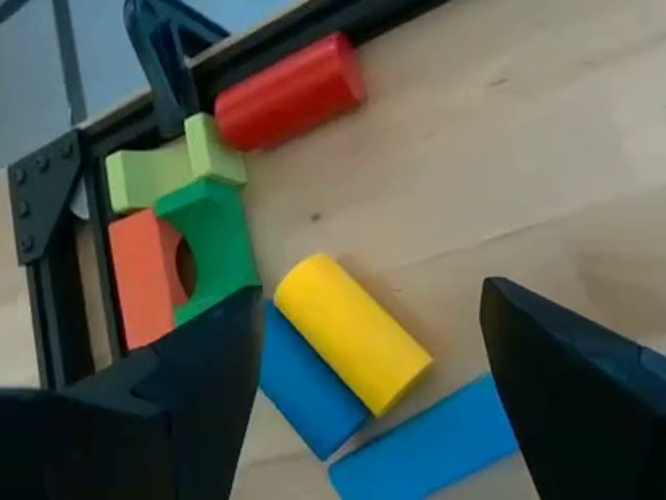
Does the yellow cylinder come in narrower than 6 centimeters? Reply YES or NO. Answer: YES.
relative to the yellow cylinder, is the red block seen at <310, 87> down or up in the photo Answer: up
